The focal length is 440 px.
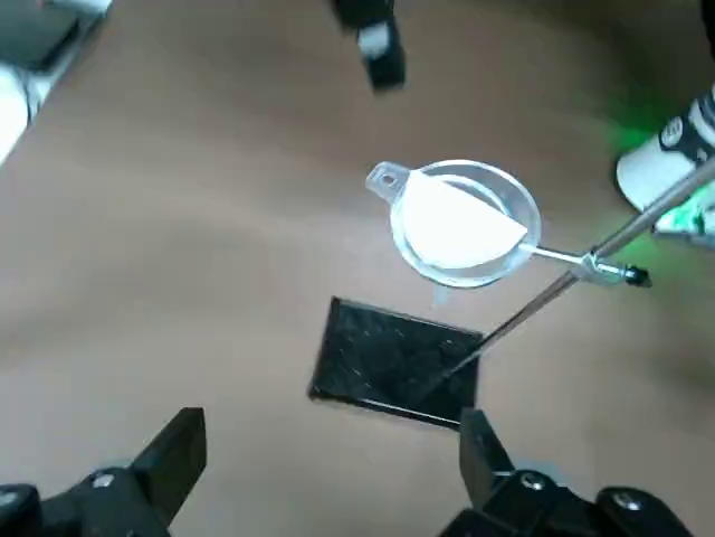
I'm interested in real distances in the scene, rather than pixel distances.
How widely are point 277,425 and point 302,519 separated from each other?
105 millimetres

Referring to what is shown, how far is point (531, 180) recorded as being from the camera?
2.368 feet

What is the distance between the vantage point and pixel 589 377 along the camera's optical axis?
0.588 meters

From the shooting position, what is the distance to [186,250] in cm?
59.7

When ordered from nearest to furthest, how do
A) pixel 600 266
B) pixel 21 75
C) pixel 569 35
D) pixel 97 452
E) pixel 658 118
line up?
pixel 600 266
pixel 97 452
pixel 21 75
pixel 658 118
pixel 569 35

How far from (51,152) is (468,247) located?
665mm

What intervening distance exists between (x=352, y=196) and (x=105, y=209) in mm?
354

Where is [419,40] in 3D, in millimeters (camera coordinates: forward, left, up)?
(836, -117, 454)

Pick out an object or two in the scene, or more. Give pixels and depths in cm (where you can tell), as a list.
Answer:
- clear glass funnel (498, 189)
- white folded filter cone (456, 218): 26.9 cm

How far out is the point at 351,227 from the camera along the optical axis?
64.2 cm

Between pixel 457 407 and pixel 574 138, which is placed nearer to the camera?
pixel 457 407

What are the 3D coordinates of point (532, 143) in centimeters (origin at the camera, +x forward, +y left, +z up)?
(75.8, -30.4, 23.0)

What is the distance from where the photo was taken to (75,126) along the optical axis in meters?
0.662

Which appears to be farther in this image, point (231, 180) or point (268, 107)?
point (268, 107)

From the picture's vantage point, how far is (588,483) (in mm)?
529

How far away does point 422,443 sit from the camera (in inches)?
20.76

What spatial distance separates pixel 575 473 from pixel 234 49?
84.8cm

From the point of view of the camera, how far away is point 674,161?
2.113 ft
